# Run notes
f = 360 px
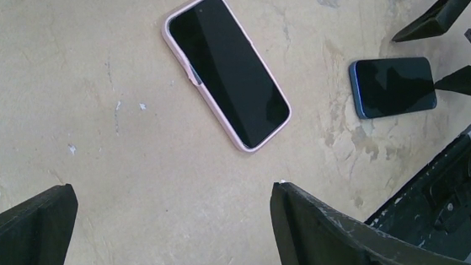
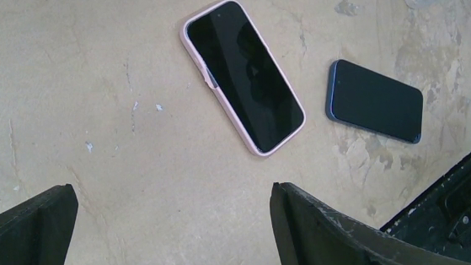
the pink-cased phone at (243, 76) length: 15.4cm
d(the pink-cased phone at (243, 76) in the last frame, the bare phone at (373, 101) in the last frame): 17.5cm
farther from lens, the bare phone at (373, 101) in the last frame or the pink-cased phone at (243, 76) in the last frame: The bare phone
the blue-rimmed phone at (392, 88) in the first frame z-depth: 44.6cm
